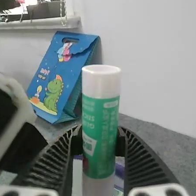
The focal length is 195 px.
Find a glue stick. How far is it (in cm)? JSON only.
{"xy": [100, 114], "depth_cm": 10.5}
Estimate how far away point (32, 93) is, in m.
0.601
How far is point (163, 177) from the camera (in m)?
0.080
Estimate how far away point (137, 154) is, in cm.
9.6
